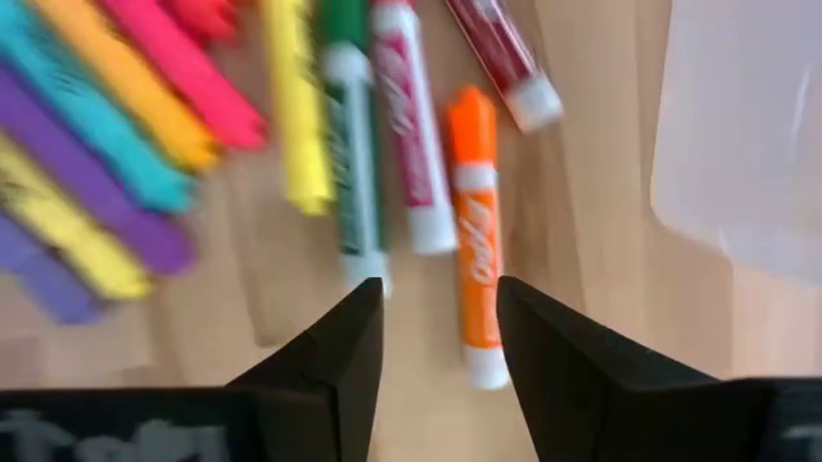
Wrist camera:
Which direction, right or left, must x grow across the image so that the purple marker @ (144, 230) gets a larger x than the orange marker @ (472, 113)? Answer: left
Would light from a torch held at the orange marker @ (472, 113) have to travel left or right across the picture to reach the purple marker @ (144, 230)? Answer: left
